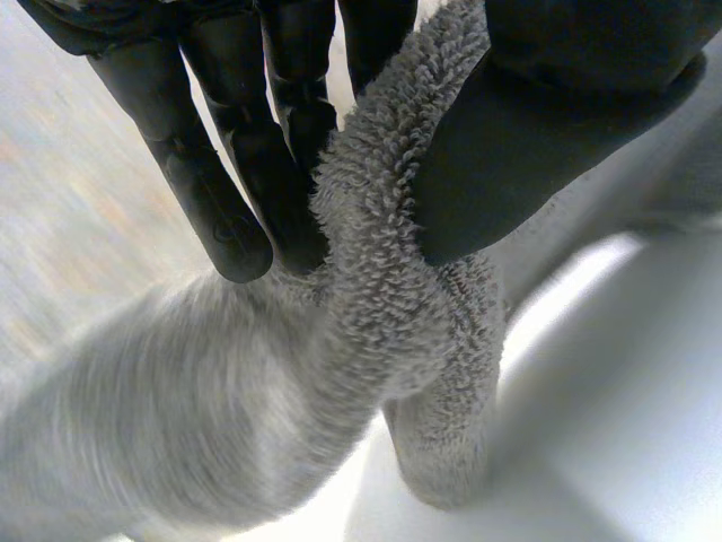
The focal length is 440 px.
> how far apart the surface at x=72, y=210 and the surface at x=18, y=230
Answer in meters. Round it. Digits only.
0.07
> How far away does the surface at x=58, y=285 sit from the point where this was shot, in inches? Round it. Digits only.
23
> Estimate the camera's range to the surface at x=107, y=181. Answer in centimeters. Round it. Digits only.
58
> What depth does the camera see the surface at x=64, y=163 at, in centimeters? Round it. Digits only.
57
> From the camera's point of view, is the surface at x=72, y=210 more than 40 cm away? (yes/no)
yes
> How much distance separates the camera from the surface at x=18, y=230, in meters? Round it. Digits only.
0.57
